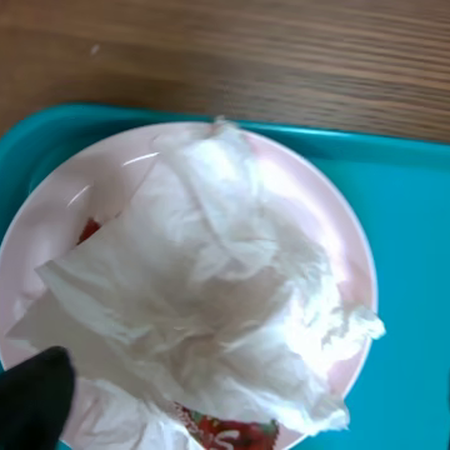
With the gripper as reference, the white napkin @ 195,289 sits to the left.
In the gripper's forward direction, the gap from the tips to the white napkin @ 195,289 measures 83 millimetres.
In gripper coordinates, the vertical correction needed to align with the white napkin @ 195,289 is 35 millimetres down.
